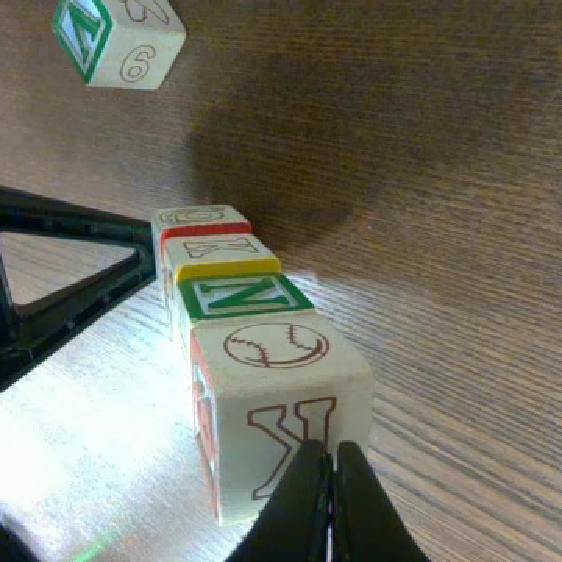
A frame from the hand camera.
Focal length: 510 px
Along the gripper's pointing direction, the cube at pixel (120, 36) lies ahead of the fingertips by 119 mm.
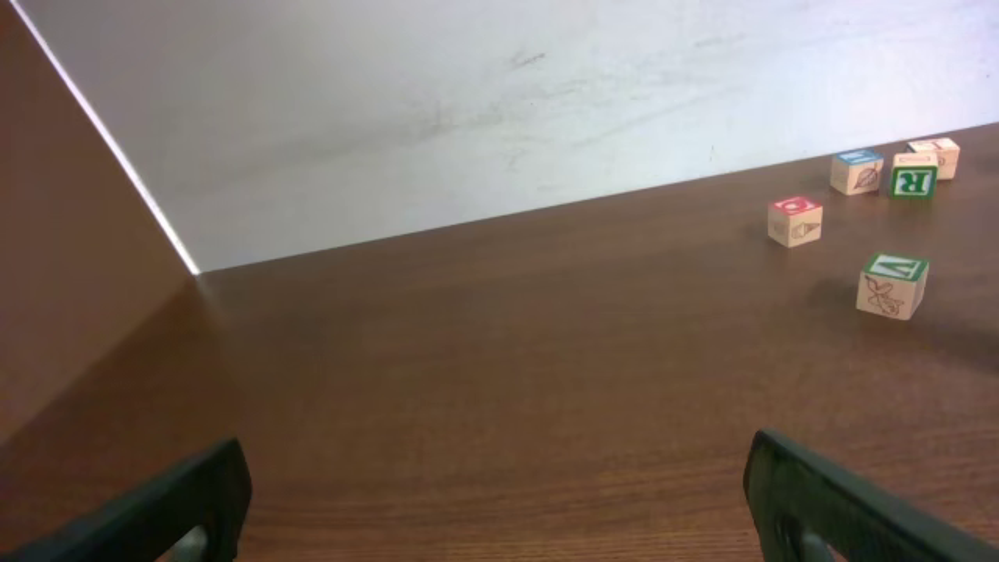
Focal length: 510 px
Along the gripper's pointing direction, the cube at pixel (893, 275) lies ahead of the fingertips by 220 mm.
